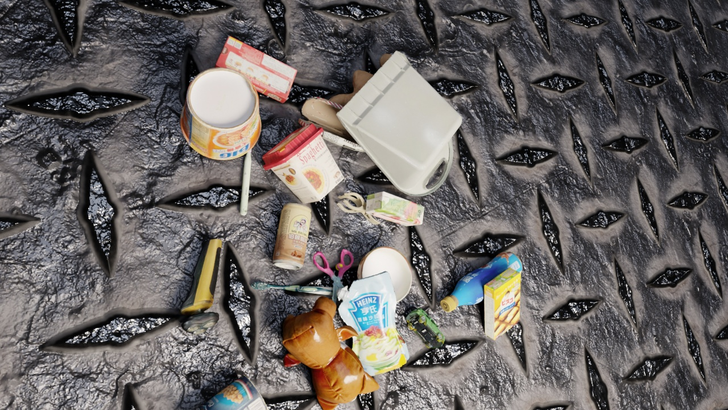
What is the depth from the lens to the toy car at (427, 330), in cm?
107.2
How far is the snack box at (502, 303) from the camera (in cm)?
113.5
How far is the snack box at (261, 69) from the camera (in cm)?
106.0
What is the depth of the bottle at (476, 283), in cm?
114.7
